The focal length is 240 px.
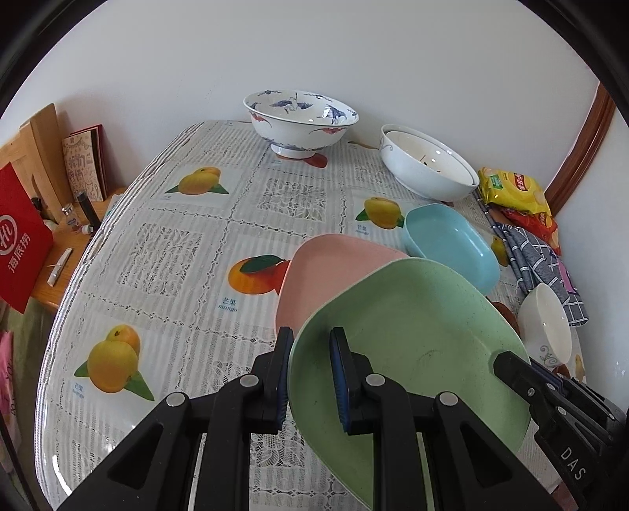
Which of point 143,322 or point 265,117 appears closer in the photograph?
point 143,322

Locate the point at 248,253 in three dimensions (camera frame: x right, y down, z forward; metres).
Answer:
(-0.061, -0.020, 0.232)

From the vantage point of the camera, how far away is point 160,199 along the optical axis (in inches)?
9.92

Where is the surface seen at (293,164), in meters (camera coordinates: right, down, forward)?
(-0.026, -0.164, 0.338)

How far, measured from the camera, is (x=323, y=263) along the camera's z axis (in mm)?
217

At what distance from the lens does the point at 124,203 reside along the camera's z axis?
0.240 m

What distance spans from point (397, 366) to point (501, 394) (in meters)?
0.084

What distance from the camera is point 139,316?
172 millimetres

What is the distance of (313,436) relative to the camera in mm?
90

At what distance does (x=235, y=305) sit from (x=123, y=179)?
0.614 metres

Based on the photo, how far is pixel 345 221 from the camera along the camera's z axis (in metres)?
0.280

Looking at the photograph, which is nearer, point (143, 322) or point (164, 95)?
point (143, 322)

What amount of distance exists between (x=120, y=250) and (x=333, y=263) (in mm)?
229

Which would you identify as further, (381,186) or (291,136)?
(381,186)

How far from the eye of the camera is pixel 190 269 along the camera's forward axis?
0.209 m

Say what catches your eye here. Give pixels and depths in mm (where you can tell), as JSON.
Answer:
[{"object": "blue plate", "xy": [452, 243], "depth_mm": 297}, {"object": "blue-patterned bowl", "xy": [300, 120]}, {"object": "pink plate", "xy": [334, 271], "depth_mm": 218}, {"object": "large green plate", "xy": [412, 334], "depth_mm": 142}, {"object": "red bag", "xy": [21, 239]}]

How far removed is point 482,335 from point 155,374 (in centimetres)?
24.6

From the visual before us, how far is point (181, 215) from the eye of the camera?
0.243 m
